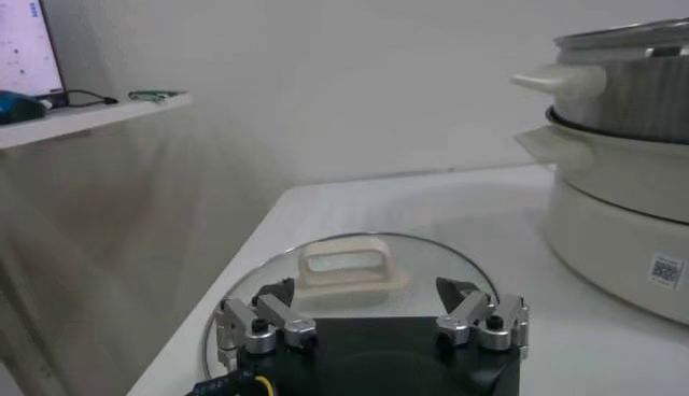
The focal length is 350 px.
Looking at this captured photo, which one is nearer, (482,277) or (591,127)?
(591,127)

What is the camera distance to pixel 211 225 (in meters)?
0.791

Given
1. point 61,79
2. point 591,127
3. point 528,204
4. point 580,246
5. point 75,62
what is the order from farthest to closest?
point 75,62
point 61,79
point 528,204
point 580,246
point 591,127

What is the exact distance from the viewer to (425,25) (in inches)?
23.41

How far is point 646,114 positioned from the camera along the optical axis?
0.795 feet

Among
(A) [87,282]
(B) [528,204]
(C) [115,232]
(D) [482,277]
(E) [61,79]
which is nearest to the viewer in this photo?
(D) [482,277]

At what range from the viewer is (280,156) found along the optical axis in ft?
2.342

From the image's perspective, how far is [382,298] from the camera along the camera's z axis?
349mm

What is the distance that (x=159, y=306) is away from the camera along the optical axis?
899mm

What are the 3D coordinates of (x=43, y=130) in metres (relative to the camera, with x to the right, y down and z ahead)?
(-0.308, -0.072, 0.355)

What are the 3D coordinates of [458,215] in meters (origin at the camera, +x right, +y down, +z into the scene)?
(0.156, 0.020, 0.501)

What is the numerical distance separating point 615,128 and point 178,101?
54.9 cm

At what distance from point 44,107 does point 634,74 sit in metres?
0.611

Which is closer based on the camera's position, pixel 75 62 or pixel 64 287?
pixel 75 62

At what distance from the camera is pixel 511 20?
575 mm

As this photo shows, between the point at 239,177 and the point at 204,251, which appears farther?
the point at 204,251

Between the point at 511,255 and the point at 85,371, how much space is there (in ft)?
4.043

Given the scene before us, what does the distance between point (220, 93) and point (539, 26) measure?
1.896ft

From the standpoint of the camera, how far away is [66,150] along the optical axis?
77.0cm

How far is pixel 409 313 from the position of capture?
0.328m

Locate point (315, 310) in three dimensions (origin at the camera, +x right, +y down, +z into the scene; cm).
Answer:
(-3.0, 10.3, 33.3)

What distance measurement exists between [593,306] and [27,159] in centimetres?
107.4

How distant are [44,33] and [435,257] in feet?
2.492
